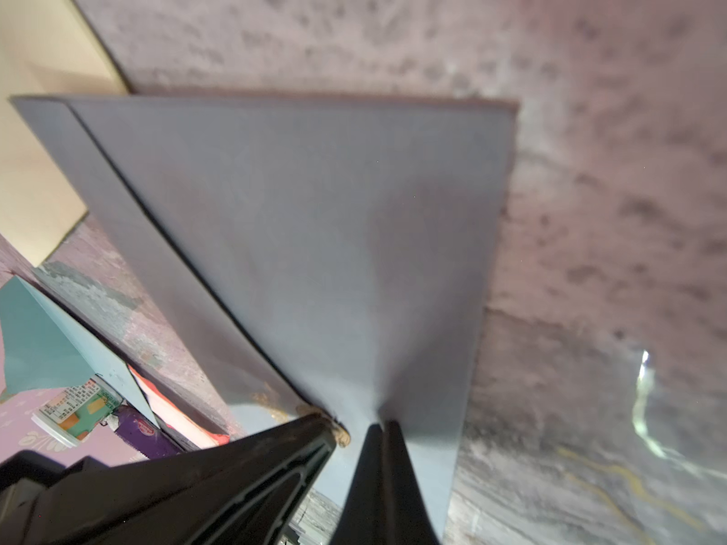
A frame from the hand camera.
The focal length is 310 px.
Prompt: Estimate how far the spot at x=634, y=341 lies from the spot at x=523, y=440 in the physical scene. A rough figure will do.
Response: 0.04m

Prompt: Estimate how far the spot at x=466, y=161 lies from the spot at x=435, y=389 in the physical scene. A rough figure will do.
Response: 0.05m

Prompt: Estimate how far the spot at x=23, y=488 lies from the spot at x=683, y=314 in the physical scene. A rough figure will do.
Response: 0.18m

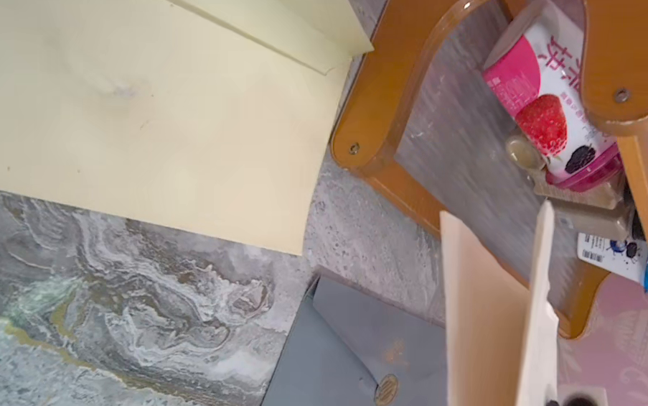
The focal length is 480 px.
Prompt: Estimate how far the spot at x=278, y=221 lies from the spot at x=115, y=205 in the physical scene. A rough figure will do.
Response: 0.08m

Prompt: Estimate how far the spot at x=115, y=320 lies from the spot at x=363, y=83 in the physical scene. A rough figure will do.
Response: 0.17m

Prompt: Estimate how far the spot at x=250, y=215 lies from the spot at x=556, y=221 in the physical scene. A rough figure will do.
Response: 0.39m

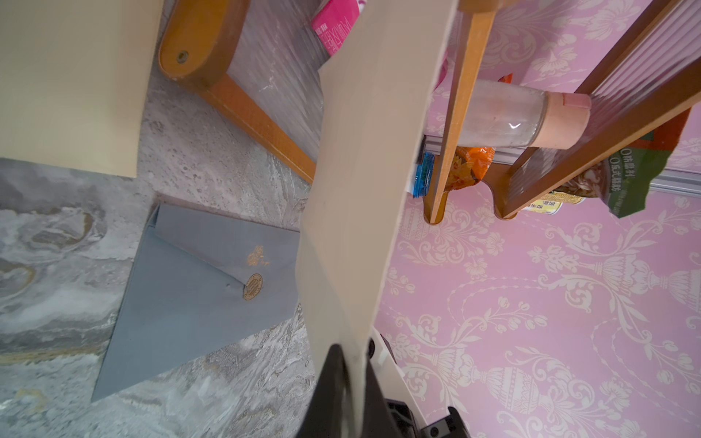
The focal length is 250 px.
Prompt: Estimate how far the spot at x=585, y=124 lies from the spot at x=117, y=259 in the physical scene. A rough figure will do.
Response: 0.36m

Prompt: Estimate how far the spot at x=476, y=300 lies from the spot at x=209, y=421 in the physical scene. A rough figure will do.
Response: 0.55m

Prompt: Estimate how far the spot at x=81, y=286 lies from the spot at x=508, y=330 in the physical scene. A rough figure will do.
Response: 0.68m

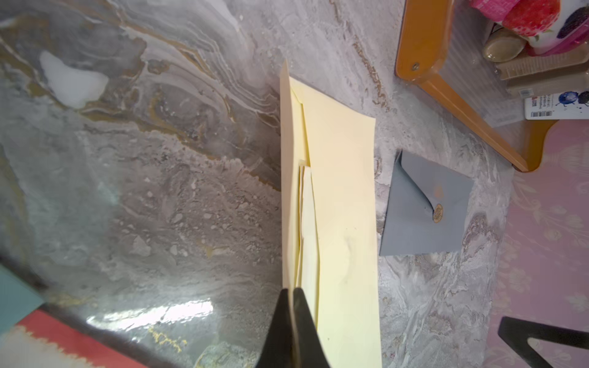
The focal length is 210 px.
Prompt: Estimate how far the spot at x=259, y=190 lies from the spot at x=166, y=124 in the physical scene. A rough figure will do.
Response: 0.06m

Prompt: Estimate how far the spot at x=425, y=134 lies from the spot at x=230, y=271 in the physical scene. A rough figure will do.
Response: 0.26m

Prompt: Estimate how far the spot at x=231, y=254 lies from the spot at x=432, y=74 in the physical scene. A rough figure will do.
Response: 0.22m

